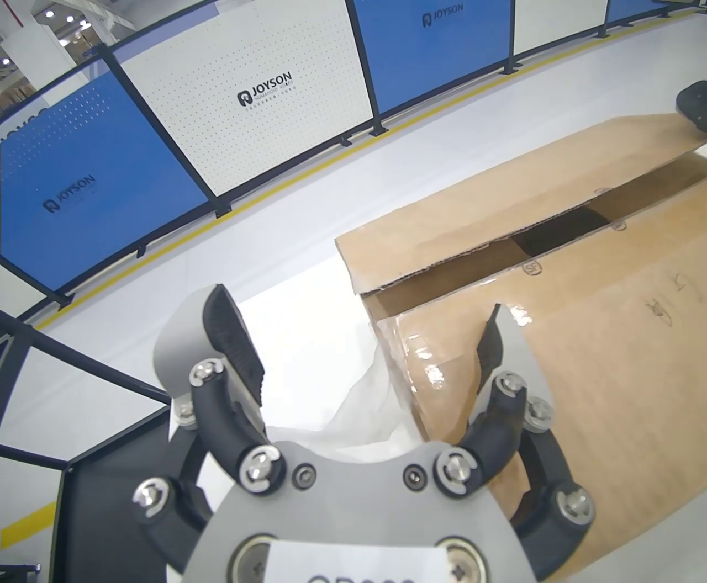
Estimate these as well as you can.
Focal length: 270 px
the spot at pixel <555, 85> camera range: 2.03 m
the spot at pixel <587, 43> camera distance: 2.49 m
real distance the spot at pixel <555, 85> to the spot at pixel <587, 43>: 1.37 m
depth at the spot at pixel <110, 469>: 0.57 m
depth of the spot at pixel <84, 89>: 1.37 m
distance the spot at pixel <110, 469> to the spot at pixel <274, 30>: 2.33 m
depth of the spot at pixel <191, 271>: 1.76 m
